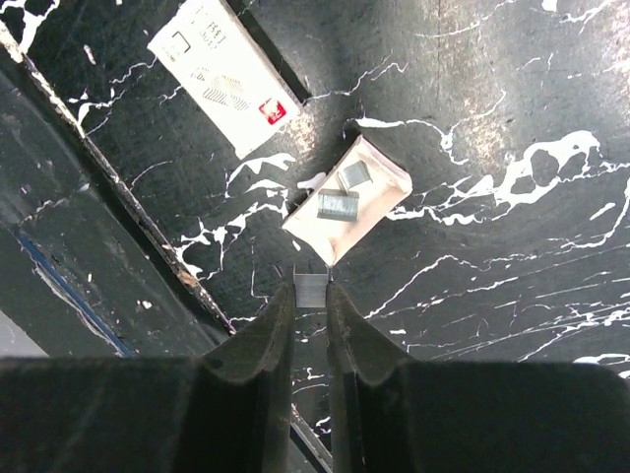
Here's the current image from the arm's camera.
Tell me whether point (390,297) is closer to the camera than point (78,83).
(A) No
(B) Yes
A
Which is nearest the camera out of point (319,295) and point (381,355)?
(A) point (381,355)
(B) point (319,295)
A
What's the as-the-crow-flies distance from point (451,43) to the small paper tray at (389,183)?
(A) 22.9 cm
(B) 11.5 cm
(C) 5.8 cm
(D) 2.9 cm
C
